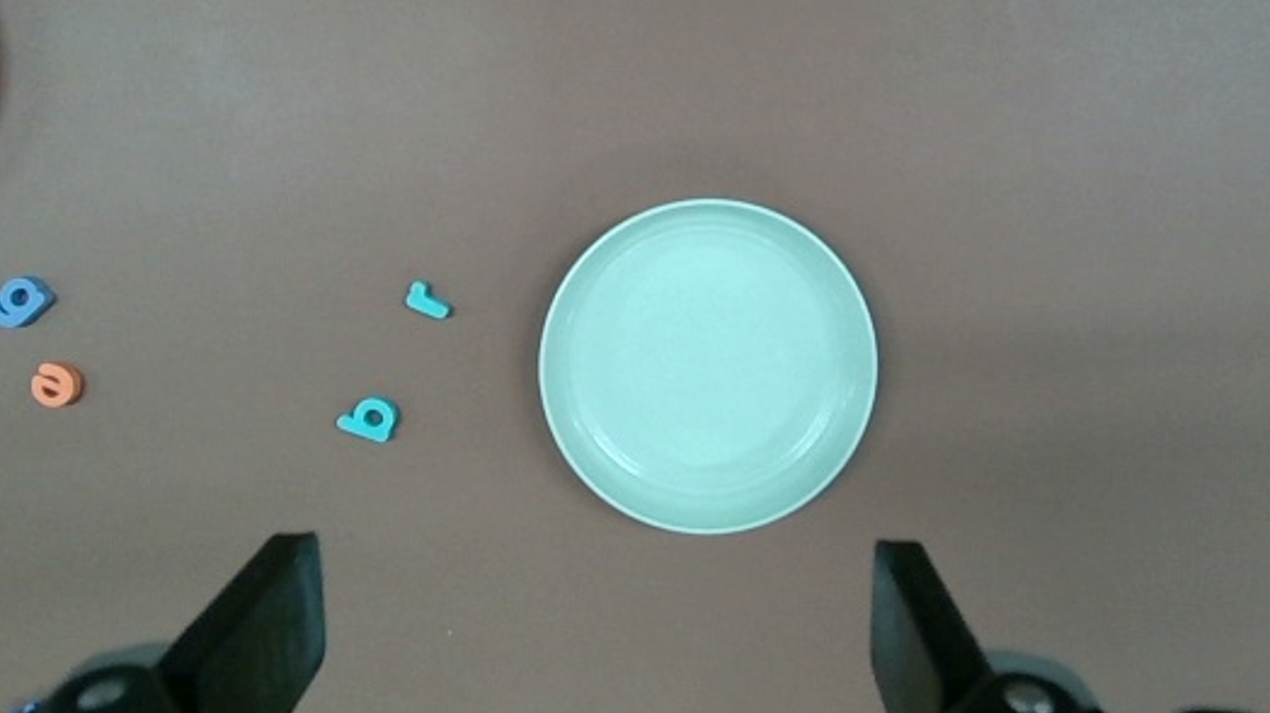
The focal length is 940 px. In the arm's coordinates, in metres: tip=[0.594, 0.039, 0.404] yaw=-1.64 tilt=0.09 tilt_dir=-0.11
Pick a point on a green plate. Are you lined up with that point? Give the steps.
Green plate: pixel (708, 364)
Going straight down, the gripper lands at: (641, 301)
Gap right in the image ≈ 0.040 m
Gap up in the image ≈ -0.039 m
Image right, in the arm's axes = (cos(yaw), sin(yaw)) = (cos(-1.64), sin(-1.64)) = (-0.069, -0.998)
Image up, in the arm's axes = (-sin(yaw), cos(yaw)) = (0.998, -0.069)
Move = gap right × image right + gap up × image up = 0.040 × (-0.069, -0.998) + (-0.039) × (0.998, -0.069) = (-0.042, -0.037) m
New position = tip + move = (0.594, 0.039) + (-0.042, -0.037) = (0.552, 0.002) m
Distance to move = √((-0.042)² + (-0.037)²) = 0.056 m
Lined up (within 0.02 m)? 0.056 ≥ 0.02, so no
